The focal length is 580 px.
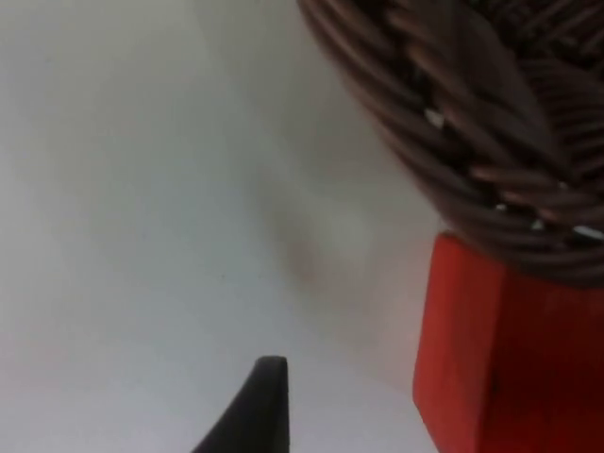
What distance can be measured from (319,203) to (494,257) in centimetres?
6.6

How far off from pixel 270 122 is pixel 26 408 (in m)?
0.104

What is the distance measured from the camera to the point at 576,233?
96 mm

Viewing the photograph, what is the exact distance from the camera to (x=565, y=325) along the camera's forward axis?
11.2 centimetres

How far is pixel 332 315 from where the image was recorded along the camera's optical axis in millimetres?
161

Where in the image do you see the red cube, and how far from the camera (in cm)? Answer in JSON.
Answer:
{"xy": [511, 359], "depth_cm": 11.3}

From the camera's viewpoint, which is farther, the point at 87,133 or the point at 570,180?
the point at 87,133

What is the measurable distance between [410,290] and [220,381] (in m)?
0.059

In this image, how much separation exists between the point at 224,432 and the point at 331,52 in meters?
0.063

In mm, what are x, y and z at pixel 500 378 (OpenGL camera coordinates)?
(38, -27, -113)

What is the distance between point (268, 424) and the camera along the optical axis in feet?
0.292

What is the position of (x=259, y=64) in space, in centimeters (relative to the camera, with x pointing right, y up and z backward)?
(-1.2, 4.6, -15.3)

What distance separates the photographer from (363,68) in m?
0.094

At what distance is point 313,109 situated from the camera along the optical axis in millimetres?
155

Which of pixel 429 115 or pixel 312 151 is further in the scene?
pixel 312 151

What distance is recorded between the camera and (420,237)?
0.523 ft

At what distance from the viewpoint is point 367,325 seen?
162mm
